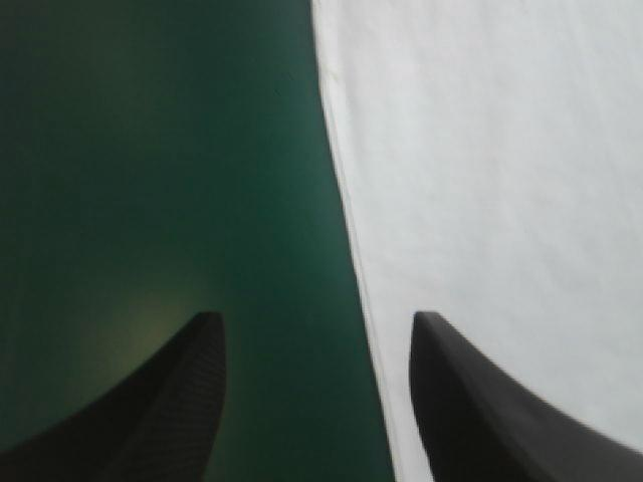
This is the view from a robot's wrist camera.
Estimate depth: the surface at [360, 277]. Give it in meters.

approximately 0.285 metres

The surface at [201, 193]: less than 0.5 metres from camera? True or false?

true

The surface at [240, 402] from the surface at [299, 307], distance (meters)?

approximately 0.061 metres

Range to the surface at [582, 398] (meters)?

approximately 0.269 metres

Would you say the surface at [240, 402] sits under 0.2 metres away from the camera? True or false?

false

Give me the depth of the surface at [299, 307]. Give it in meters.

approximately 0.288 metres

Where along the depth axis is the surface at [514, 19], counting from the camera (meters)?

approximately 0.295 metres

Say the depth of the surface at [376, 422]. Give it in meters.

approximately 0.276 metres

